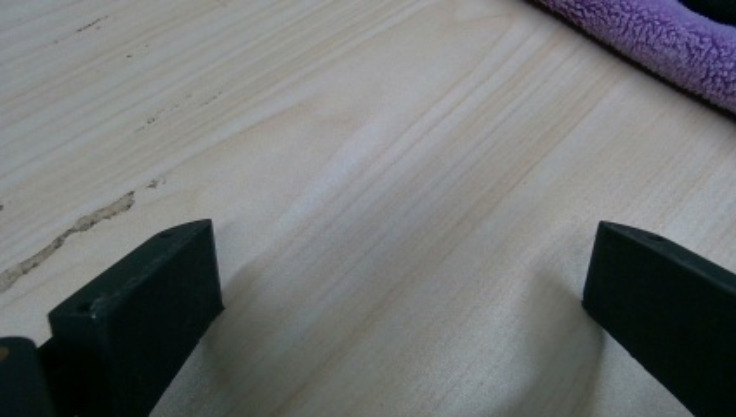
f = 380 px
closer one? the spot at <690, 301> / the spot at <636, 110>
Return JSON. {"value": "spot at <690, 301>"}
depth of the spot at <249, 237>
In inches, please. Return JSON. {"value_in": 4.2}
What's the distance from my viewpoint to the spot at <92, 223>? In inches, please. Return JSON. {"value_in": 4.2}
How far is the spot at <707, 211> from where the picture was taken? In inches, please. Return JSON. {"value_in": 4.3}
